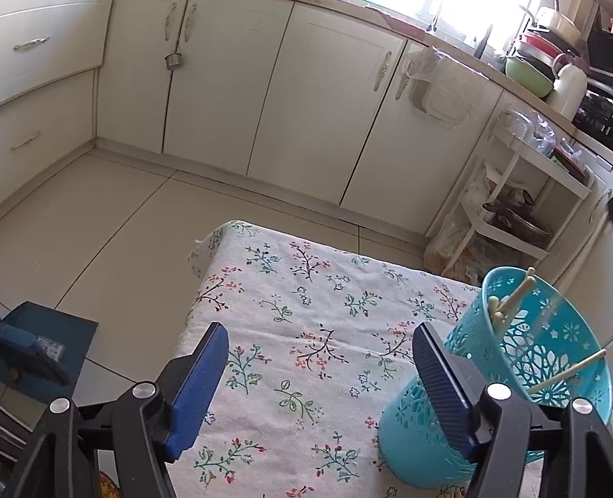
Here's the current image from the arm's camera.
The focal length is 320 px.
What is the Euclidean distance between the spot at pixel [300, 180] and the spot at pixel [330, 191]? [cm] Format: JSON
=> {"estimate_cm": 11.6}
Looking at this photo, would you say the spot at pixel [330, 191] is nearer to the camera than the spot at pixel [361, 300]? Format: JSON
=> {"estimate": false}
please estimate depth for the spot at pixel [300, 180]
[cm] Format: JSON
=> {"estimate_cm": 113.7}
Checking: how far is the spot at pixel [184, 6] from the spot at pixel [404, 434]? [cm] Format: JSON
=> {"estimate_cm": 118.7}
